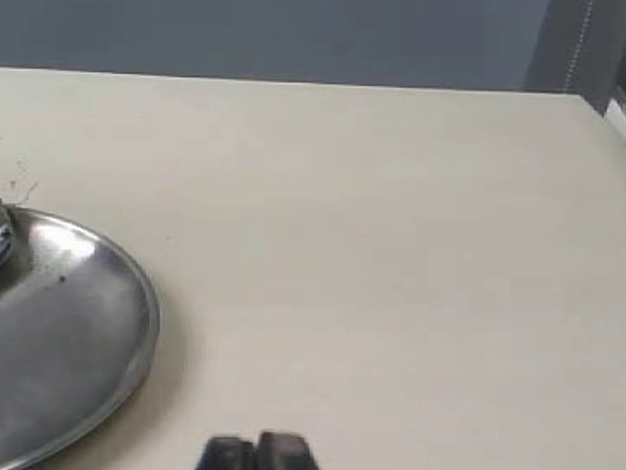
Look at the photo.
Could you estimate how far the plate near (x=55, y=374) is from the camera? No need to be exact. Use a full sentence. The depth at the plate near (x=55, y=374) is 37 centimetres.
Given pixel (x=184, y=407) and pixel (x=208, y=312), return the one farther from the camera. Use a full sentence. Of pixel (x=184, y=407) and pixel (x=208, y=312), the camera is farther from pixel (x=208, y=312).
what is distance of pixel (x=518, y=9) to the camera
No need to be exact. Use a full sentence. Along the camera's viewing axis, pixel (x=518, y=9) is 95 centimetres out.
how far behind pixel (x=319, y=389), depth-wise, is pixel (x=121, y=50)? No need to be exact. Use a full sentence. Seen from the camera, pixel (x=121, y=50) lies further off than pixel (x=319, y=389) by about 50 centimetres.
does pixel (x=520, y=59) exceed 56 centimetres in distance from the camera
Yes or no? yes
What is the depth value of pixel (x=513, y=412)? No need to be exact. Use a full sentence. Looking through the camera, pixel (x=513, y=412) is about 40 centimetres away.
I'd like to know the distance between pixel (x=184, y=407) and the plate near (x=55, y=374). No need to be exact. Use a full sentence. In the real scene, pixel (x=184, y=407) and the plate near (x=55, y=374) are separated by 6 centimetres, point to point.
